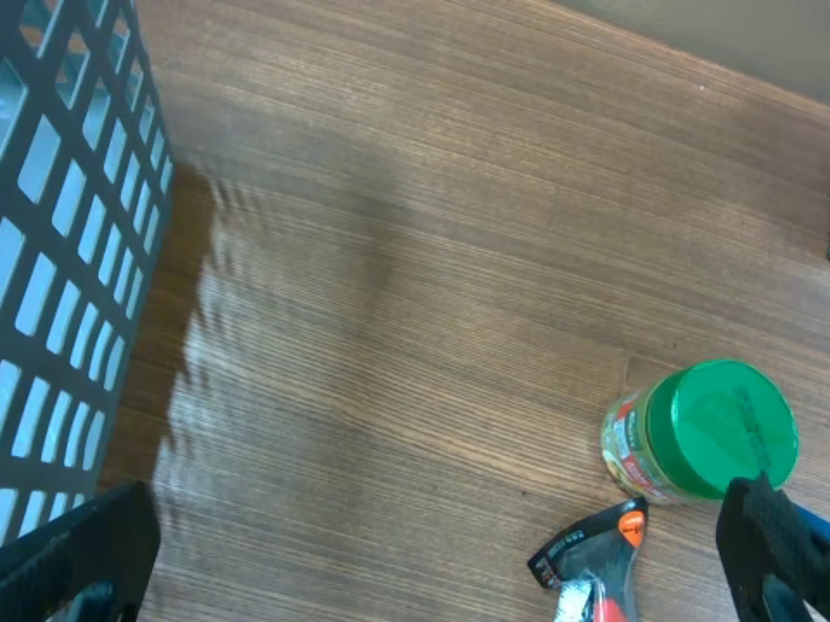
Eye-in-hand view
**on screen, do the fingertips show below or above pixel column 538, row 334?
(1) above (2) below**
(2)

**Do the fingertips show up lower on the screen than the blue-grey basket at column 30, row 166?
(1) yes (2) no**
(1)

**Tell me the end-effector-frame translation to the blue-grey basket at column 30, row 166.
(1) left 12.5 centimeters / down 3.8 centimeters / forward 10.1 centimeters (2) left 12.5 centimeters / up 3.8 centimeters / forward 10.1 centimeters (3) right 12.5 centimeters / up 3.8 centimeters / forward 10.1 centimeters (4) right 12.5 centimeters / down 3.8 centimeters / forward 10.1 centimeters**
(2)

